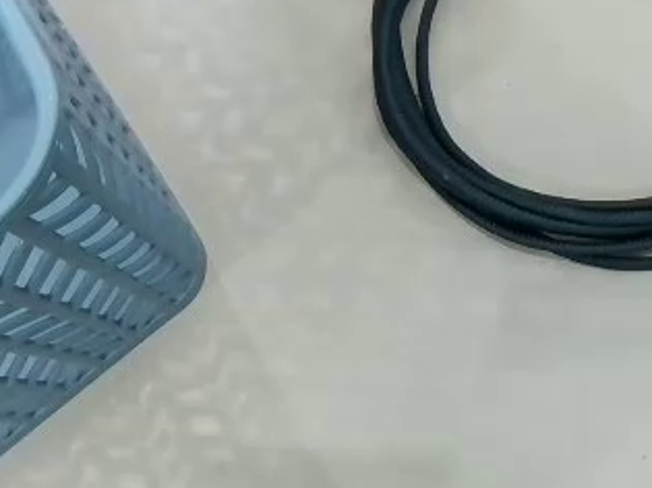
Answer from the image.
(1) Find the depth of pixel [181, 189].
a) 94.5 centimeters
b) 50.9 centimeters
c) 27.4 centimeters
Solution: c) 27.4 centimeters
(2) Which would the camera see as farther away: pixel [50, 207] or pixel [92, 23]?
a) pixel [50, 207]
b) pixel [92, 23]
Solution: b) pixel [92, 23]
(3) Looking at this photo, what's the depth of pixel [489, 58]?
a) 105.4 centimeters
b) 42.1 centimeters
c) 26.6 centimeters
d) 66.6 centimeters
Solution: c) 26.6 centimeters
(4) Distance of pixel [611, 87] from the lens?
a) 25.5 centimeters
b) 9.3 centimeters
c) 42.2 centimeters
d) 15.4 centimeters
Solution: a) 25.5 centimeters
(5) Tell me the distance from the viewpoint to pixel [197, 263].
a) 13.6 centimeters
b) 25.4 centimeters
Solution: b) 25.4 centimeters
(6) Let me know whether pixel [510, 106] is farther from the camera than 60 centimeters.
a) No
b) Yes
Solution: a) No
